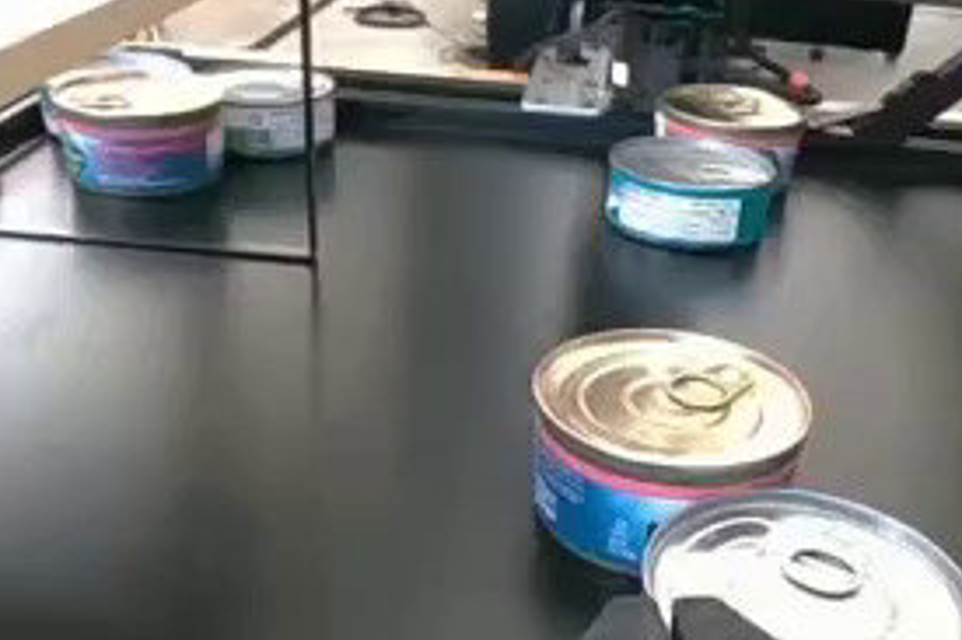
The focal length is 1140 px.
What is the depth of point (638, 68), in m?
0.737
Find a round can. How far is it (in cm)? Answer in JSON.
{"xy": [816, 568], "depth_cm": 29.9}
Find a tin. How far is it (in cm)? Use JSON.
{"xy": [690, 187], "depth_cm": 56.4}
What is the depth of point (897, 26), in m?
1.059
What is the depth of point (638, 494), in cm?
33.2
